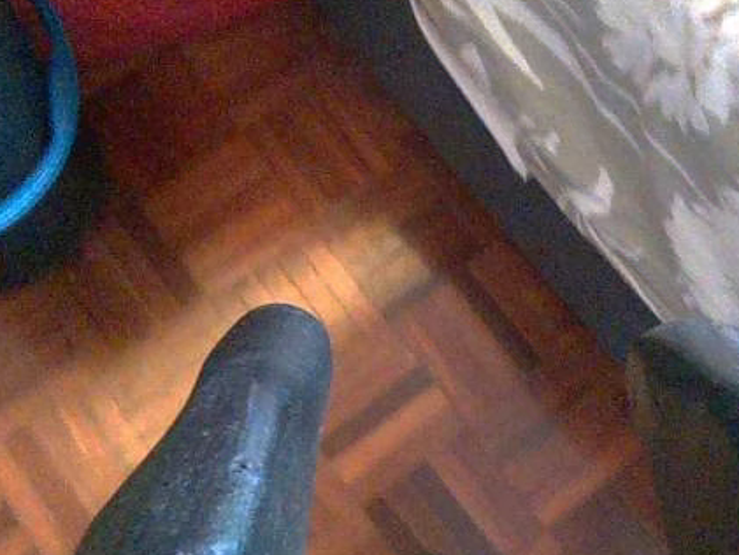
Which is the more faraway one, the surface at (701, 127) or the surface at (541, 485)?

The surface at (541, 485)

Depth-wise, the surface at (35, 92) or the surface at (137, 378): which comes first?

The surface at (35, 92)

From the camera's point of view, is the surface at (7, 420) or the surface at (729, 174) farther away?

The surface at (7, 420)

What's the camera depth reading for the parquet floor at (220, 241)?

About 72.6 centimeters

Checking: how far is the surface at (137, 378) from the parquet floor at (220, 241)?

About 15.3 centimeters

